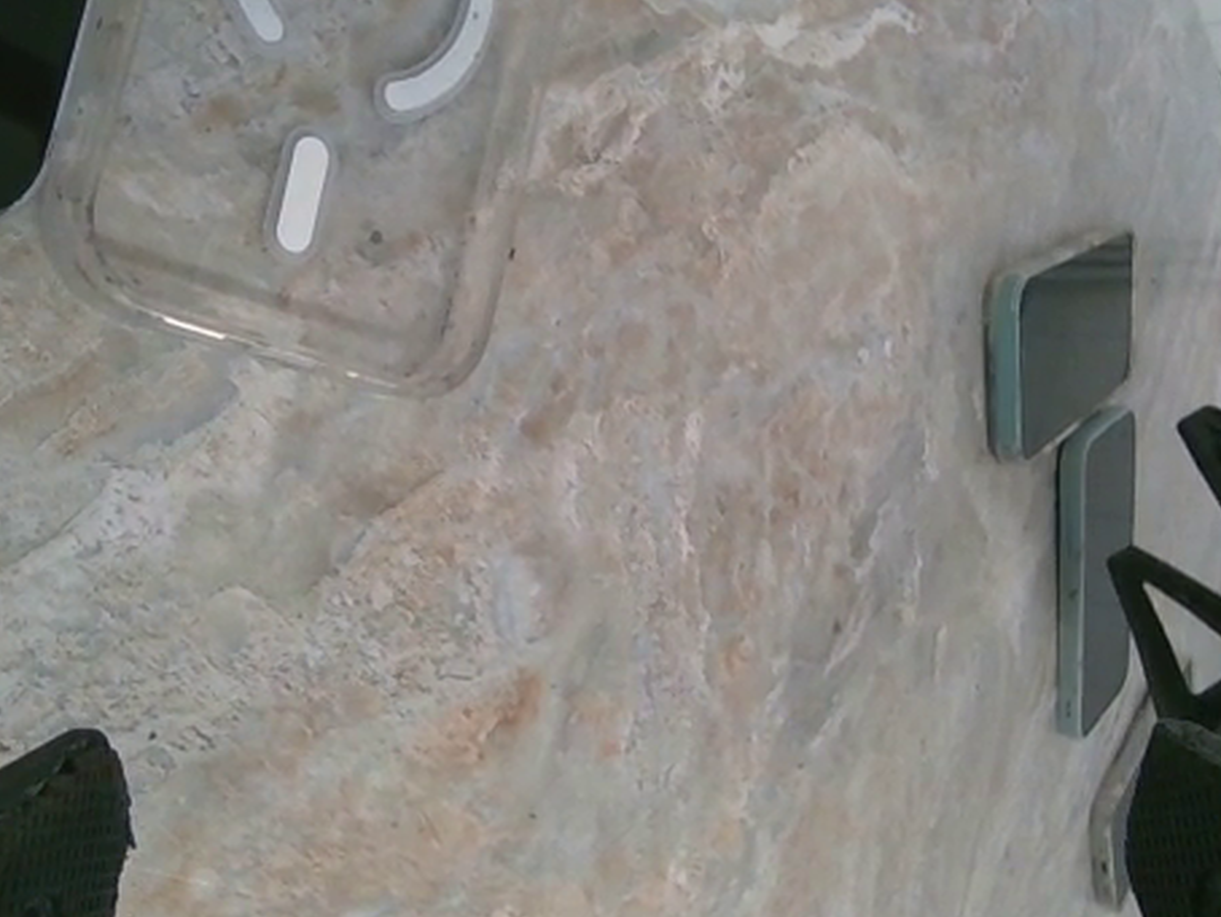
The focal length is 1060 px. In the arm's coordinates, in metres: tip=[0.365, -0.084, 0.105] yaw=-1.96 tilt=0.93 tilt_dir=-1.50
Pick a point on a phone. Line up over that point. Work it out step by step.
Phone: at (1060, 307)
Spot straight below the gripper: (128, 596)
Error right in the picture ≈ 0.361 m
Error up in the picture ≈ 0.040 m
Picture right, in the arm's axes = (cos(yaw), sin(yaw)) = (cos(-1.96), sin(-1.96)) = (-0.379, -0.925)
Picture up, in the arm's axes = (-sin(yaw), cos(yaw)) = (0.925, -0.379)
Move = error right * picture right + error up * picture up = 0.361 * (-0.379, -0.925) + 0.040 * (0.925, -0.379) = (-0.100, -0.349) m
New position = tip + move = (0.365, -0.084) + (-0.100, -0.349) = (0.265, -0.433) m
Length of the move = sqrt((-0.100)^2 + (-0.349)^2) = 0.363 m
Lined up to begin with (within 0.02 m)? 0.363 >= 0.02, so no
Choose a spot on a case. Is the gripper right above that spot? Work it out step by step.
Case: at (189, 108)
Spot straight below the gripper: (128, 596)
Error right in the picture ≈ 0.013 m
Error up in the picture ≈ 0.073 m
Picture right, in the arm's axes = (cos(yaw), sin(yaw)) = (cos(-1.96), sin(-1.96)) = (-0.379, -0.925)
Picture up, in the arm's axes = (-sin(yaw), cos(yaw)) = (0.925, -0.379)
Move = error right * picture right + error up * picture up = 0.013 * (-0.379, -0.925) + 0.073 * (0.925, -0.379) = (0.063, -0.040) m
New position = tip + move = (0.365, -0.084) + (0.063, -0.040) = (0.428, -0.124) m
Length of the move = sqrt(0.063^2 + (-0.040)^2) = 0.075 m
Lined up (within 0.02 m)? 0.075 >= 0.02, so no
